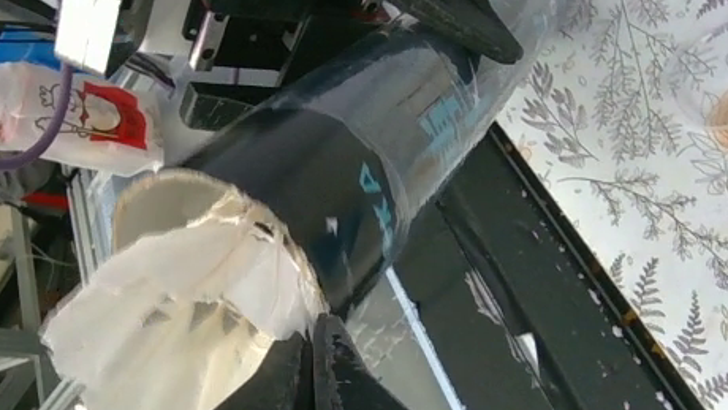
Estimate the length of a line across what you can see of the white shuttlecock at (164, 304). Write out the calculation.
Real span ~ 5.8 cm
Endpoints: (74, 384), (270, 211)
Apparent span = sqrt((270 - 74)**2 + (384 - 211)**2) = 261 px
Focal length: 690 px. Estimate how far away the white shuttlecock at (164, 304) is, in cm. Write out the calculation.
Depth = focal length * real span / apparent span = 690 * 5.8 / 261 = 15.3 cm
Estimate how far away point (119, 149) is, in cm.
80.9
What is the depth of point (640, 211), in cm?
41.2
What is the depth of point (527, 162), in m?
0.474
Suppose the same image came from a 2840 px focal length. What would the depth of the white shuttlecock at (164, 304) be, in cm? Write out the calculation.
Depth = focal length * real span / apparent span = 2840 * 5.8 / 261 = 63.1 cm
